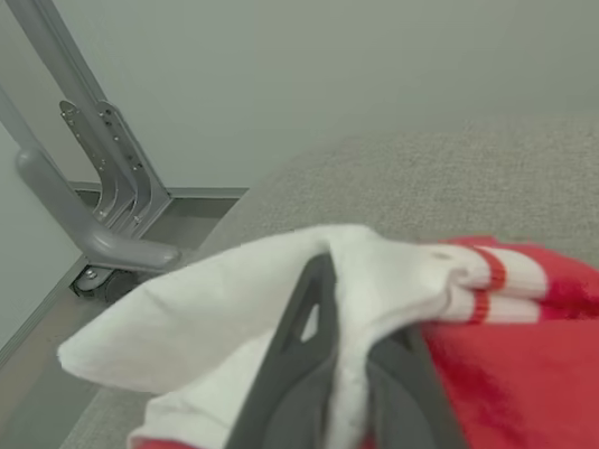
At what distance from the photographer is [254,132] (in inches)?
29.35

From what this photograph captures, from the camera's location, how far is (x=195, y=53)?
27.32 inches

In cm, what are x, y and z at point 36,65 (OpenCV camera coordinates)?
(-35.9, -21.8, 76.6)

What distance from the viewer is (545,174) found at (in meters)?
0.25

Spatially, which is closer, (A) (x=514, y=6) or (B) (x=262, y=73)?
(A) (x=514, y=6)

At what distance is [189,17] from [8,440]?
573 millimetres

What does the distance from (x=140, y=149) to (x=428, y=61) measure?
48.1cm

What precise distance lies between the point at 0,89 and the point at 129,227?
0.885ft

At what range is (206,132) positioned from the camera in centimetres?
78.0

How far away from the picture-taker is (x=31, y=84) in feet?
2.55

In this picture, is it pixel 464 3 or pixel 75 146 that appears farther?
pixel 75 146

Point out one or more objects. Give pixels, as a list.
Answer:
- garment [577,391]

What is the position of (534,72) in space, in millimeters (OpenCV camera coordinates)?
(239, -156, 544)

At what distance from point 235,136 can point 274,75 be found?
125 millimetres

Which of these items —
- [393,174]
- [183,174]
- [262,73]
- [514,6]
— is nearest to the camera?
[393,174]

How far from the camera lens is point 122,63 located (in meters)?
0.75

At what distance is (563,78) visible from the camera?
0.54 metres

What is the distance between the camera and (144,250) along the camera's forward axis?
0.80 m
